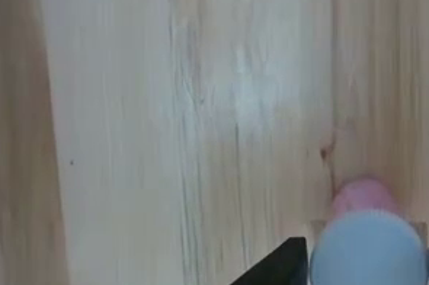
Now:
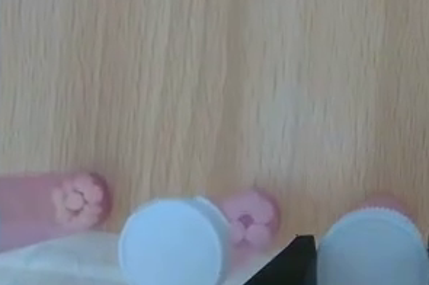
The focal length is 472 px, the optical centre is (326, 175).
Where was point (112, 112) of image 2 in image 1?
out of view
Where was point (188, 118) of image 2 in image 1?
out of view
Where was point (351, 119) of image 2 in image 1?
out of view
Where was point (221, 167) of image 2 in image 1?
out of view
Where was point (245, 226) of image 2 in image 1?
out of view
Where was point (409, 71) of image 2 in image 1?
out of view
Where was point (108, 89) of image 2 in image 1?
out of view
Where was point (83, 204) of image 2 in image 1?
out of view
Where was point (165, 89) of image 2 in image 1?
out of view
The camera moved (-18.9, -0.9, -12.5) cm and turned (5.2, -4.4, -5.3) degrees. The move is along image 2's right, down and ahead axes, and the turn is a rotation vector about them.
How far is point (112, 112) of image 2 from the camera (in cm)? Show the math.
In image 1: out of view, so can't triangulate
Depth ≈ 17.4 cm
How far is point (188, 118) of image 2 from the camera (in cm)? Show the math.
In image 1: out of view, so can't triangulate
Depth ≈ 17.0 cm
